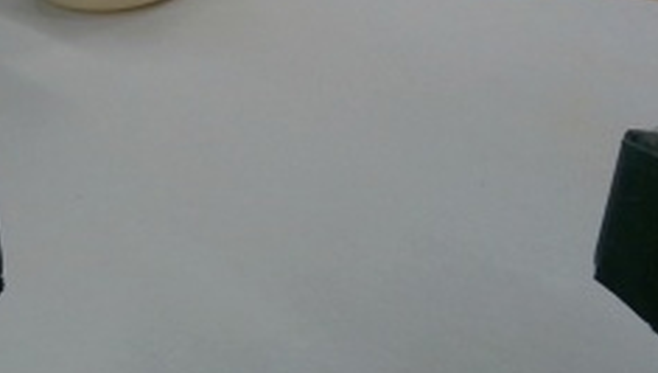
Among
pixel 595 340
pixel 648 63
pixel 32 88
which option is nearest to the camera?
pixel 595 340

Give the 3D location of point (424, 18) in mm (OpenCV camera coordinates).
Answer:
(51, -92, 339)

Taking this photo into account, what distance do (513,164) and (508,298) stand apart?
0.07 m

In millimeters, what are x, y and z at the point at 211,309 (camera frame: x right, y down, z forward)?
(-35, 36, 178)

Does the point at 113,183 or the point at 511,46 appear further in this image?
the point at 511,46

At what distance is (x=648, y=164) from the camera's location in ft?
0.28

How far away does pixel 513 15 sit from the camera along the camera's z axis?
0.35 metres

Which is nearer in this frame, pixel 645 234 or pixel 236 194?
pixel 645 234

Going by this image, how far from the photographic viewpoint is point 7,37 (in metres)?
0.30

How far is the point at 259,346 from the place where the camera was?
169mm

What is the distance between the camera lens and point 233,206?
213mm

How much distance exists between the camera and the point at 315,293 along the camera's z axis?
0.608ft

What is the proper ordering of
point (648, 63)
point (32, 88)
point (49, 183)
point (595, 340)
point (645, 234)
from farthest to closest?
point (648, 63)
point (32, 88)
point (49, 183)
point (595, 340)
point (645, 234)

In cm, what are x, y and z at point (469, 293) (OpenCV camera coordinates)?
(4.1, 3.1, 18.8)

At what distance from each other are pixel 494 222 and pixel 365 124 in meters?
0.07

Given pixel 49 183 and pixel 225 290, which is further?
pixel 49 183

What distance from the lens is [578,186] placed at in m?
0.23

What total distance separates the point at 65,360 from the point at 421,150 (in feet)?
0.49

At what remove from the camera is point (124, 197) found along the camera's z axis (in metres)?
0.21

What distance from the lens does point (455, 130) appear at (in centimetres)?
25.6

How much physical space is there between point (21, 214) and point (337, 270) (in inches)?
4.41

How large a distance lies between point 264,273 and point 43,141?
0.12 metres

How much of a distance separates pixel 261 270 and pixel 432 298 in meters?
0.05
